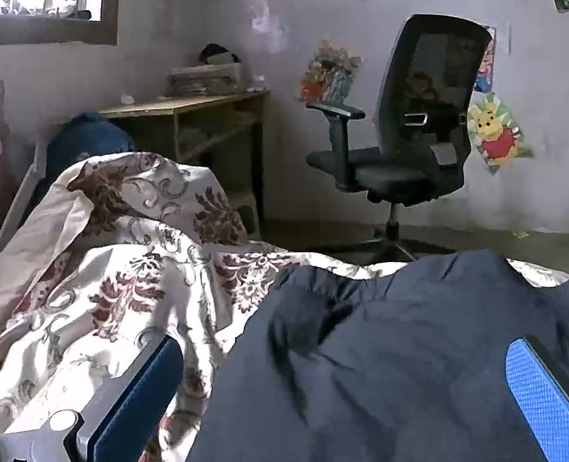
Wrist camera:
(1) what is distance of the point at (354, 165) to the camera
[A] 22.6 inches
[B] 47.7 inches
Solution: B
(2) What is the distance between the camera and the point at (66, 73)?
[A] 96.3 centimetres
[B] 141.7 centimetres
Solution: A
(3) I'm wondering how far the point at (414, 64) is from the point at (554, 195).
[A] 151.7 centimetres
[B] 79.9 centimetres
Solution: A
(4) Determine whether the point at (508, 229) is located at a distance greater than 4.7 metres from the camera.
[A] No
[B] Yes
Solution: A
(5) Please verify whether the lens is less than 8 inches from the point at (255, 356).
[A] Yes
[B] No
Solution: B
